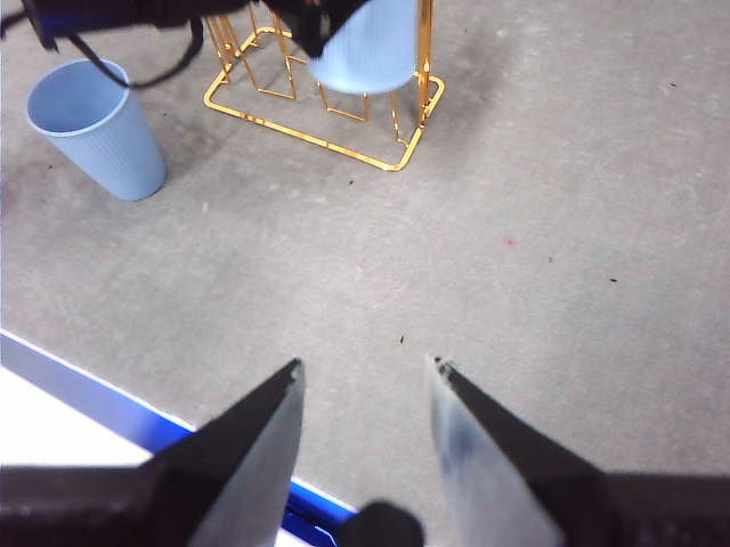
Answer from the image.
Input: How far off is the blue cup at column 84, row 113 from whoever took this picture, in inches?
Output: 17.8
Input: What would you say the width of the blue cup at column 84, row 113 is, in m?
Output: 0.074
